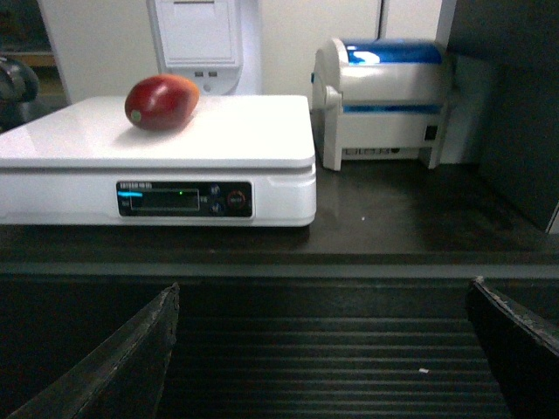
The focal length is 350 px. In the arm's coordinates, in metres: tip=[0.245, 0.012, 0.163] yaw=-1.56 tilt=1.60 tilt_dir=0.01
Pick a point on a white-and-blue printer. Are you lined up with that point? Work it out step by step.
White-and-blue printer: at (384, 101)
Spot straight below the gripper: below the image
Offset right in the image ≈ 0.115 m
Offset up in the image ≈ 0.408 m
Image right, in the arm's axes = (cos(yaw), sin(yaw)) = (cos(-1.56), sin(-1.56)) = (0.011, -1.000)
Image up, in the arm's axes = (-sin(yaw), cos(yaw)) = (1.000, 0.011)
Move = offset right × image right + offset up × image up = 0.115 × (0.011, -1.000) + 0.408 × (1.000, 0.011) = (0.409, -0.111) m
Goal = tip + move = (0.245, 0.012) + (0.409, -0.111) = (0.654, -0.099) m
Distance to move = √(0.409² + (-0.111)²) = 0.424 m
Lined up (within 0.02 m)? 0.424 ≥ 0.02, so no
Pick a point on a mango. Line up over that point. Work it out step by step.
Mango: at (161, 103)
Spot straight below the gripper: below the image
Offset right in the image ≈ -0.142 m
Offset up in the image ≈ 0.294 m
Image right, in the arm's axes = (cos(yaw), sin(yaw)) = (cos(-1.56), sin(-1.56)) = (0.011, -1.000)
Image up, in the arm's axes = (-sin(yaw), cos(yaw)) = (1.000, 0.011)
Move = offset right × image right + offset up × image up = -0.142 × (0.011, -1.000) + 0.294 × (1.000, 0.011) = (0.292, 0.145) m
Goal = tip + move = (0.245, 0.012) + (0.292, 0.145) = (0.537, 0.157) m
Distance to move = √(0.292² + 0.145²) = 0.326 m
Already lined up (within 0.02 m)? 0.326 ≥ 0.02, so no
